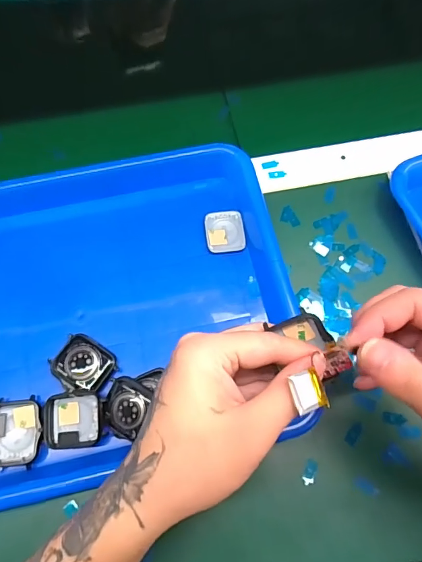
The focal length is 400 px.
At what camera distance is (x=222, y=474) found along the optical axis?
0.186 metres

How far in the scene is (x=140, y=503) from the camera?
18.7cm

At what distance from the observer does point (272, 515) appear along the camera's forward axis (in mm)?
277

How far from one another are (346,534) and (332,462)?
1.84 inches

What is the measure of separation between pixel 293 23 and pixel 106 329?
125.2cm

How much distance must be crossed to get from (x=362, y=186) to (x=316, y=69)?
3.447 ft

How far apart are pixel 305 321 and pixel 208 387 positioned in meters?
0.075

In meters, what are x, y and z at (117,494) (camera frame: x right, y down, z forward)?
(-0.046, 0.105, 0.194)

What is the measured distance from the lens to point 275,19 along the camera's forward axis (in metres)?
1.192

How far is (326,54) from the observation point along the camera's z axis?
1173mm

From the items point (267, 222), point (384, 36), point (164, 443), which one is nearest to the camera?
point (164, 443)

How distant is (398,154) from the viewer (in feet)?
1.238

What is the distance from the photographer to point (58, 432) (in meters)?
0.286

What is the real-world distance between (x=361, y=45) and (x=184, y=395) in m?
1.276

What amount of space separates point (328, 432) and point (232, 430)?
13.5 centimetres

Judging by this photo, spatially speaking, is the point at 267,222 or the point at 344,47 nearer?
the point at 267,222

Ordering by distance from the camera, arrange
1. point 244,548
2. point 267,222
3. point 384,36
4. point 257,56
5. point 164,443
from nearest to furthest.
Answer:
point 164,443 < point 244,548 < point 267,222 < point 384,36 < point 257,56

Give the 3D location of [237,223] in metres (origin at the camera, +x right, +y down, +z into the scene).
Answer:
(0.023, -0.051, 0.346)

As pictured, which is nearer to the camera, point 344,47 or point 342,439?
point 342,439

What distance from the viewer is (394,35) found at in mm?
1088

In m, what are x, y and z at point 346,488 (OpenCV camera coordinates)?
(0.097, 0.148, 0.281)

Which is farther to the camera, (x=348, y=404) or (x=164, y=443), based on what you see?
(x=348, y=404)

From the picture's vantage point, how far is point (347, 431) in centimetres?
29.2
